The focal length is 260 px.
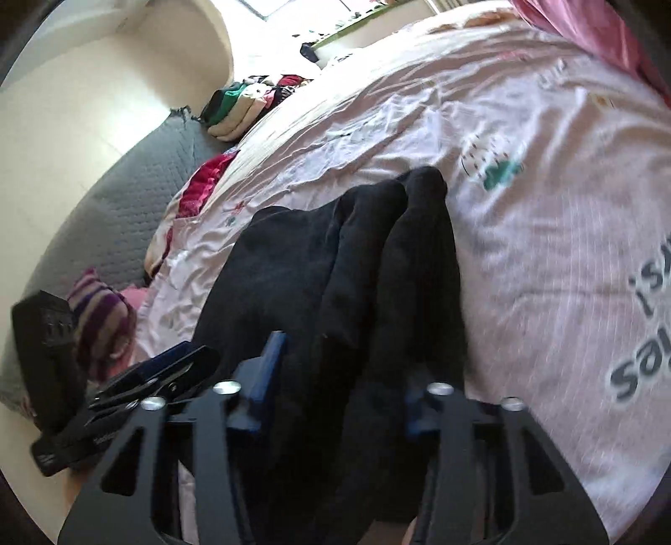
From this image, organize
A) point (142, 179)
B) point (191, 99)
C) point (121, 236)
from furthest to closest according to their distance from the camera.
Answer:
1. point (191, 99)
2. point (142, 179)
3. point (121, 236)

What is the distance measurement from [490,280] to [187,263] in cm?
70.0

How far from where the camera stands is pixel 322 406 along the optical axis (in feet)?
0.384

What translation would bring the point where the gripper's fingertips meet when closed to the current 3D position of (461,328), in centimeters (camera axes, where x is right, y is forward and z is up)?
(7.2, 0.3, 0.6)

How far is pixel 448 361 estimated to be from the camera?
0.396 feet

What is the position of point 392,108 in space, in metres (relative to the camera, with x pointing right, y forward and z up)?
(0.098, 0.355, 0.277)

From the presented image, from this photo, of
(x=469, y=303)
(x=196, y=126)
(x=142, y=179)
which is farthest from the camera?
(x=196, y=126)

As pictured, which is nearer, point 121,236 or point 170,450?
point 170,450

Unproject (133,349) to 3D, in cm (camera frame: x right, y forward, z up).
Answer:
(-62.0, 59.5, -23.3)

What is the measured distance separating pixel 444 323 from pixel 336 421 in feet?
0.255

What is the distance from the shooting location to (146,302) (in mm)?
675

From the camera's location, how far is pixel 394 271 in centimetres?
13.3

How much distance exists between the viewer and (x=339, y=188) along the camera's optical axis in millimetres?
322

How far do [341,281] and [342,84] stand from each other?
2.979 ft

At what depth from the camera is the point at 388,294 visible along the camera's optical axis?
0.424 ft

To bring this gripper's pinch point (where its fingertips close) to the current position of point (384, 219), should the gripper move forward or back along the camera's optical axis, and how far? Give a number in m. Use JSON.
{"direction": "forward", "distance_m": 0.027}

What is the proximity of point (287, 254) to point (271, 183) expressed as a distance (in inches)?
14.10

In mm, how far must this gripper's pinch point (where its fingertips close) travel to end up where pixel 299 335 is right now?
27

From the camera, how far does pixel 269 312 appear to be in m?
0.171

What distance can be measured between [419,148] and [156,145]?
169.3 cm

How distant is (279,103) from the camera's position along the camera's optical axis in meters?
1.518

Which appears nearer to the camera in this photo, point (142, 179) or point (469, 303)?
point (469, 303)

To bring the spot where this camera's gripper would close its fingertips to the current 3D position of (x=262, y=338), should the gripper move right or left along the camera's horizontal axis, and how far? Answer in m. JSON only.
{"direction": "left", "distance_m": 0.048}

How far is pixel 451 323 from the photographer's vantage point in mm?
132

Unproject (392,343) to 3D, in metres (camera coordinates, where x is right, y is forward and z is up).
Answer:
(0.027, 0.114, -0.032)

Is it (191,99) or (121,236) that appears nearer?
(121,236)

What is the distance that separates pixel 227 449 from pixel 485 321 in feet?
0.455
